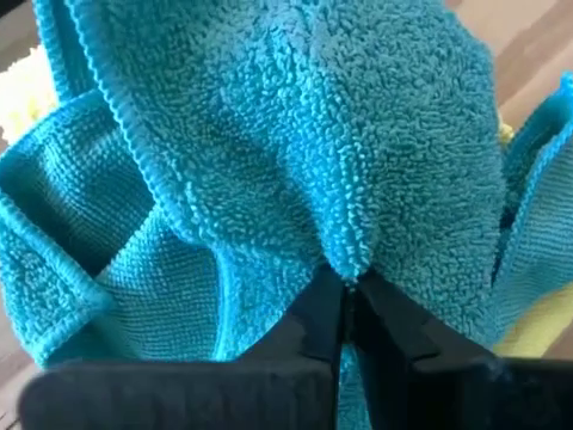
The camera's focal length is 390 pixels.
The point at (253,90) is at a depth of 95mm.
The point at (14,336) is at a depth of 135mm.
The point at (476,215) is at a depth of 101mm.
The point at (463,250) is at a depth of 101mm.
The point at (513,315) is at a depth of 117mm.
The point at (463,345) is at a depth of 61mm.
